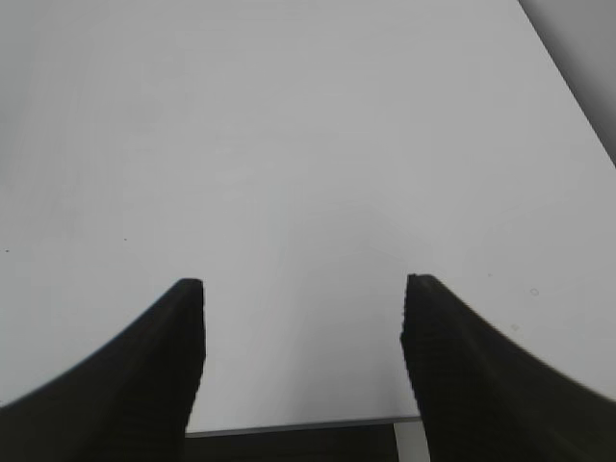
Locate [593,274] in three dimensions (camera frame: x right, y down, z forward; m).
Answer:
(0.229, 0.050, 0.386)

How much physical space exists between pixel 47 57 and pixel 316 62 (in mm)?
306

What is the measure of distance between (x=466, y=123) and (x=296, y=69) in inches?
7.64

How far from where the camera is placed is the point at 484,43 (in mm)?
563

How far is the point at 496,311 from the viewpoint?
0.37 meters

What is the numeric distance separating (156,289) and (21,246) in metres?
0.12

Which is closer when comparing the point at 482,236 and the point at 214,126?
the point at 482,236

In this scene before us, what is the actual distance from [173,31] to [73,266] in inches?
12.70

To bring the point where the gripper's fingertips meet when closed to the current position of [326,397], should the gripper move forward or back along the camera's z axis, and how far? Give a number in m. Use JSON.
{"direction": "forward", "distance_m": 0.207}

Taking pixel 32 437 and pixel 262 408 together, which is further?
pixel 262 408

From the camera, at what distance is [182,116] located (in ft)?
1.60

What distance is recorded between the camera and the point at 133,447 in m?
0.07

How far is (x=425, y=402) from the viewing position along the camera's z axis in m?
0.11

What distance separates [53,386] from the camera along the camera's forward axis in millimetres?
74

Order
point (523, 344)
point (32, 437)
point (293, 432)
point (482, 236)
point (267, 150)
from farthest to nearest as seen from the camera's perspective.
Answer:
1. point (267, 150)
2. point (482, 236)
3. point (523, 344)
4. point (293, 432)
5. point (32, 437)

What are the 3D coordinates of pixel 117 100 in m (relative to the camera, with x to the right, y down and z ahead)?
(-0.203, -0.119, 0.502)

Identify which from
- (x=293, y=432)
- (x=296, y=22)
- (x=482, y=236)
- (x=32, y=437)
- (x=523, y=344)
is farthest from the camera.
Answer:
(x=296, y=22)

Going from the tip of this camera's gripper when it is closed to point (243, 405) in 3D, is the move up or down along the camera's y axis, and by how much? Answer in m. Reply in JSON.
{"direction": "down", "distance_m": 0.106}

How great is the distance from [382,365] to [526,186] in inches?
8.73

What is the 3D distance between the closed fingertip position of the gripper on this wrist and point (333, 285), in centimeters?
25.9

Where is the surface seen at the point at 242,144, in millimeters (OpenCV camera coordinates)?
(-67, -68, 466)

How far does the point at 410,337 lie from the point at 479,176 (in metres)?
0.36

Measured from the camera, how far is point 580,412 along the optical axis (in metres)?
0.07

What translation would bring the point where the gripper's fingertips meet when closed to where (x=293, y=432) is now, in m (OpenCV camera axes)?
(-0.010, 0.121, 0.196)

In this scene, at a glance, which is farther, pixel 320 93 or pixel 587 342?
pixel 320 93

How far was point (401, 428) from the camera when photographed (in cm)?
32.2

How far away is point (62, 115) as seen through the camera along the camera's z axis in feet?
1.60
